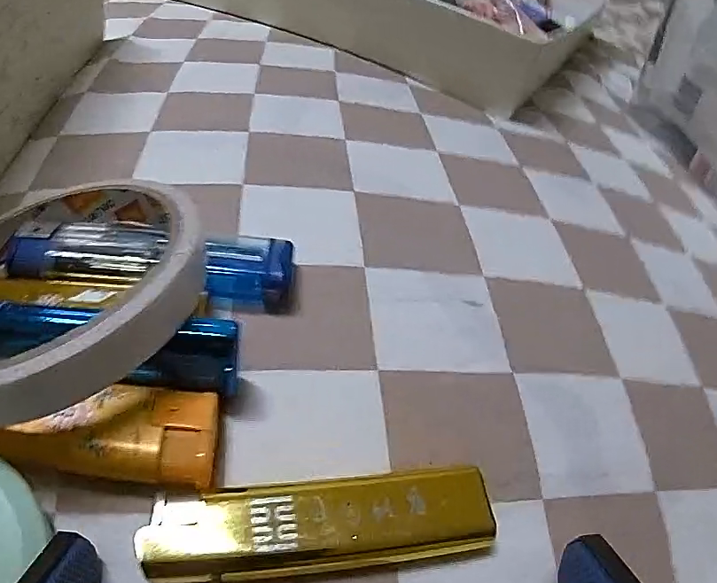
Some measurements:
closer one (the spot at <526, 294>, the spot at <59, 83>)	The spot at <526, 294>
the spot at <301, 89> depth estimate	24.9 cm
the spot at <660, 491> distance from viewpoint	13.3 cm
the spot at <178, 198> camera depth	14.0 cm
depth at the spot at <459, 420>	13.7 cm
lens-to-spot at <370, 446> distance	12.7 cm
